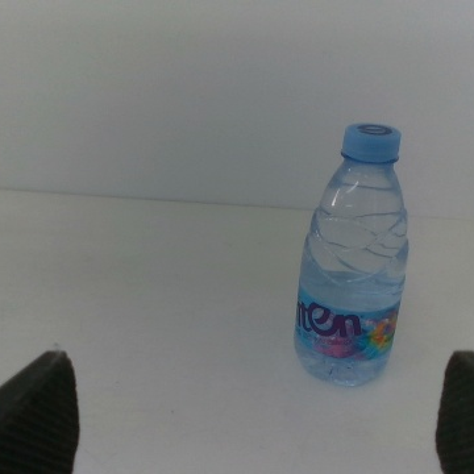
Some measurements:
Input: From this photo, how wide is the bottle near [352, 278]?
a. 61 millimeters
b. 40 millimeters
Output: a.
